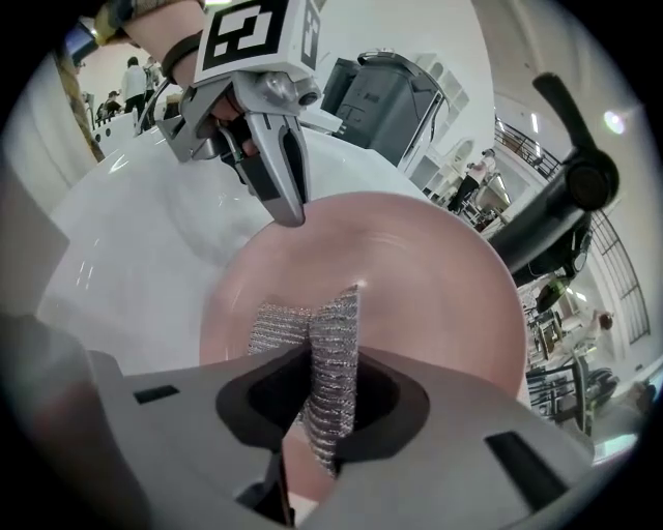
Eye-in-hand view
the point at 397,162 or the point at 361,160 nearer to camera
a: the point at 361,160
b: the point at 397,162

a

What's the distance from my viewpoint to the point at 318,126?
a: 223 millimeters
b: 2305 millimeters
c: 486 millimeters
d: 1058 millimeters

c

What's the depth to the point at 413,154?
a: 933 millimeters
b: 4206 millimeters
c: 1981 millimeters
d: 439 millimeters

a

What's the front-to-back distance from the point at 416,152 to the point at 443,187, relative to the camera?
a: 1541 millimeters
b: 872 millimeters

a

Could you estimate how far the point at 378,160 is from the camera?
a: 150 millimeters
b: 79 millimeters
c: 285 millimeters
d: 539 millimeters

c

